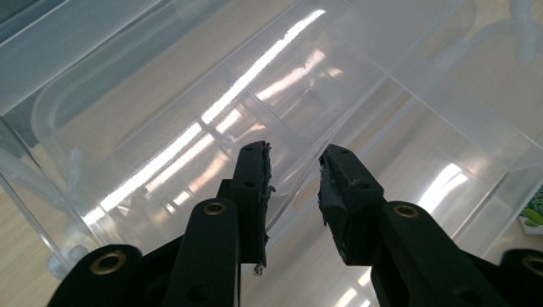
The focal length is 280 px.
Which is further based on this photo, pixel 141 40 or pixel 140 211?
pixel 141 40

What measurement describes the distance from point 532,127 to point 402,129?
0.133 meters

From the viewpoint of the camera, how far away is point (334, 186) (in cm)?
9.2

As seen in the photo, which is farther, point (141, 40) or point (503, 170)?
point (141, 40)

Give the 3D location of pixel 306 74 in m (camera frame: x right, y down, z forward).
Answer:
(0.039, -0.088, 0.310)

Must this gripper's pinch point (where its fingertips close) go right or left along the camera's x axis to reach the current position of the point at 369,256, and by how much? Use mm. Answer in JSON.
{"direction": "right", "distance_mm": 19}

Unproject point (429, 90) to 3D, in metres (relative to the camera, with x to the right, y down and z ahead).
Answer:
(0.173, -0.070, 0.302)

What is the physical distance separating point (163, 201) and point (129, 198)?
0.034 m

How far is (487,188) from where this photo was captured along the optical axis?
26.9 cm

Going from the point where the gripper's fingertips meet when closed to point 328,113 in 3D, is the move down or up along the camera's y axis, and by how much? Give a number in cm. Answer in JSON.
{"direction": "up", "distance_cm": 5.1}

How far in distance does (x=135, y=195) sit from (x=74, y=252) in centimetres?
7.4

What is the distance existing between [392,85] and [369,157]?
90 millimetres

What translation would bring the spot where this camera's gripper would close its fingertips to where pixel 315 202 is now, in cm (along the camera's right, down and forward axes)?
(3.3, 4.0, 15.5)

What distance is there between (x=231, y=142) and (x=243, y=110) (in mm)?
38

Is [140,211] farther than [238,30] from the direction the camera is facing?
No

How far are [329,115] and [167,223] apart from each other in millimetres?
196

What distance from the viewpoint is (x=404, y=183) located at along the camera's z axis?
0.273 metres

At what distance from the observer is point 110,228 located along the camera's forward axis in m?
0.265

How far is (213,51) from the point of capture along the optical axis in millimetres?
318

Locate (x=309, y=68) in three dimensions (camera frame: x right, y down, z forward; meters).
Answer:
(0.042, -0.096, 0.312)

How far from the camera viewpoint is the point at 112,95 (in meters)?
0.304

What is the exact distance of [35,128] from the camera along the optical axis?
0.294m

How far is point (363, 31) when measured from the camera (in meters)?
0.325

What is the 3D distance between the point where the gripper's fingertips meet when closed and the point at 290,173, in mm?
163

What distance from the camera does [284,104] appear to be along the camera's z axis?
299 millimetres
